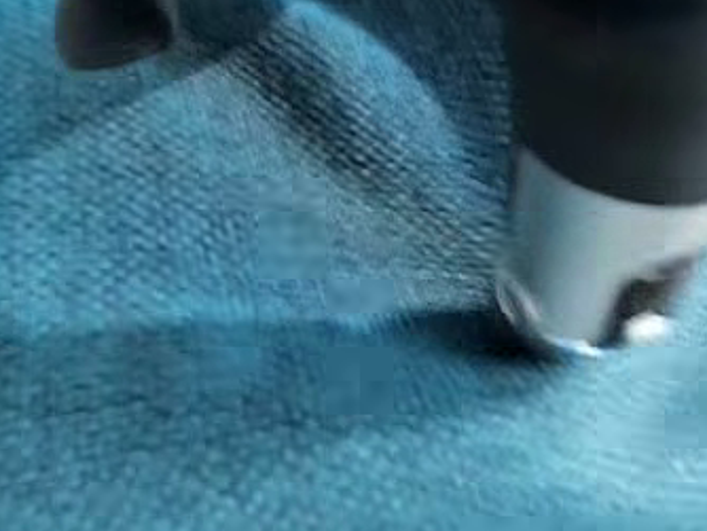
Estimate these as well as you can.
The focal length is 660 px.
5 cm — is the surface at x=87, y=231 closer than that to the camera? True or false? False.
